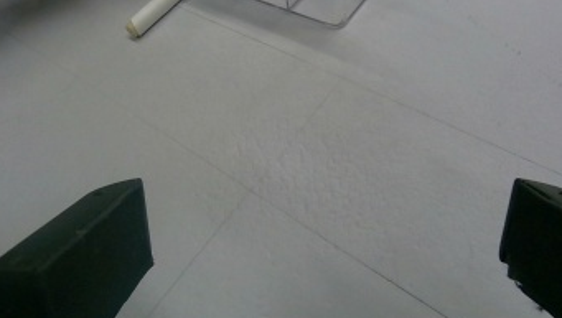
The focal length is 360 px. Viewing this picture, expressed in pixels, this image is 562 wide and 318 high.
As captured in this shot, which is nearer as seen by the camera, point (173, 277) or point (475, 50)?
point (173, 277)

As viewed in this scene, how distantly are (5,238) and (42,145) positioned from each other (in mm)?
61

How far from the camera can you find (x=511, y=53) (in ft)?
0.71

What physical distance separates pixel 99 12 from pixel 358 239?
0.27 meters

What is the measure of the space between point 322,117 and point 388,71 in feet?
0.17

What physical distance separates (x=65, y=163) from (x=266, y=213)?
13.2 centimetres

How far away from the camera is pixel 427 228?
17.1 cm

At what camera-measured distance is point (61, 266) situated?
0.06 meters

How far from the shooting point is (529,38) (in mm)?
222

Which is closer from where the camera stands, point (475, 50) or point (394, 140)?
point (394, 140)

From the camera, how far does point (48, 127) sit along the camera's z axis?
0.783 ft

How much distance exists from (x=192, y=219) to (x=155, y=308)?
46mm

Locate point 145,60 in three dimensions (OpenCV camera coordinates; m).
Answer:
(-0.096, -0.070, 0.258)

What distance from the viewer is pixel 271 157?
0.20 meters

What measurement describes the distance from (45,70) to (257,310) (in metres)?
0.23

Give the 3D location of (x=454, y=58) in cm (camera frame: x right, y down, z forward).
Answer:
(10.8, -6.3, 22.2)

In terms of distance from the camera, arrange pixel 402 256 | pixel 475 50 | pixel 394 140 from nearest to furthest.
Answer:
pixel 402 256
pixel 394 140
pixel 475 50

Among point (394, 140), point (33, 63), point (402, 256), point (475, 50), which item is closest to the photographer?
point (402, 256)

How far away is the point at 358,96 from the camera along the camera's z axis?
21.7 cm

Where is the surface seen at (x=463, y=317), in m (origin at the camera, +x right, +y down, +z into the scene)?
(0.079, 0.069, 0.150)

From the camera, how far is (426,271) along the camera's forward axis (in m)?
0.16

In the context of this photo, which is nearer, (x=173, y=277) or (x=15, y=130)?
(x=173, y=277)

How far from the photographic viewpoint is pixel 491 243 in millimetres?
164
